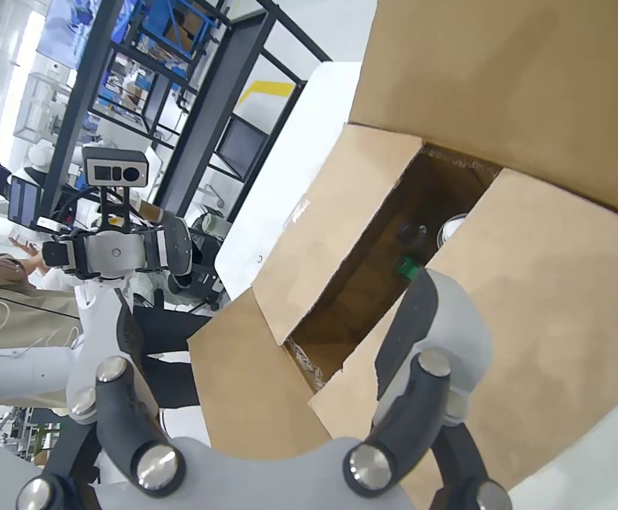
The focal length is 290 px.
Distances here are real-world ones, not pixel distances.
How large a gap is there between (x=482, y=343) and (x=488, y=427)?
4.98 inches

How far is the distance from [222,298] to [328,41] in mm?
1793

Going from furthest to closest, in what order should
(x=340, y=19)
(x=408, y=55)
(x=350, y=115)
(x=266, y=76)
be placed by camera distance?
1. (x=266, y=76)
2. (x=340, y=19)
3. (x=350, y=115)
4. (x=408, y=55)

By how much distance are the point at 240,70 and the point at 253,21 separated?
0.205 metres

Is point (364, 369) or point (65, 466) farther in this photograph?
point (364, 369)

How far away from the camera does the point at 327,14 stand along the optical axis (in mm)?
1935

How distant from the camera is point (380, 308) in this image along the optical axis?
1.391 feet

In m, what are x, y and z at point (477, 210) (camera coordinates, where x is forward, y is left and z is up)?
(0.205, -0.115, 0.028)

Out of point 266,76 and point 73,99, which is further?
point 266,76

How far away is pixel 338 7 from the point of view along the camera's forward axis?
186.0cm

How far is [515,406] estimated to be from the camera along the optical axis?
0.528 ft

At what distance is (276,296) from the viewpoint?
12.93 inches

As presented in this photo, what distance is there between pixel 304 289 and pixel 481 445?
18.3 cm

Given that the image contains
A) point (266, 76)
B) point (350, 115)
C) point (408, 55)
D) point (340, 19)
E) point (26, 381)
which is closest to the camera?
point (408, 55)

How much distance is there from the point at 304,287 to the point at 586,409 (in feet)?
0.711

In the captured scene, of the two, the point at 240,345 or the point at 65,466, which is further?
the point at 240,345

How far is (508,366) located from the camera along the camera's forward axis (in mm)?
169

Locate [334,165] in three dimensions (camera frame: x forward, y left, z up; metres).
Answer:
(0.321, -0.026, 0.093)

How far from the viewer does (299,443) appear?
0.239m

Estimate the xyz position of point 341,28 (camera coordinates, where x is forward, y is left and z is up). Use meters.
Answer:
(1.777, -0.206, 1.397)

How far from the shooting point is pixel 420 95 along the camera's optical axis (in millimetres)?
252

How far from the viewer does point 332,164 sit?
323 millimetres

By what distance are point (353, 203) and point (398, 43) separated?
0.504ft
